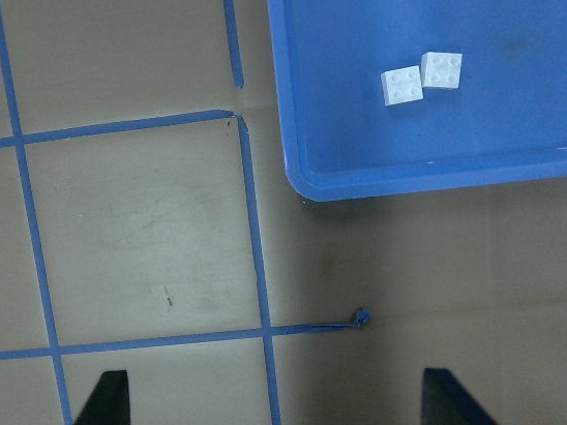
Quick one: depth of the white block seen at column 401, row 84 in centimetres? It's about 46 cm away.
I'm curious how wide the white block seen at column 401, row 84 is. Use centimetres. It's about 3 cm across.
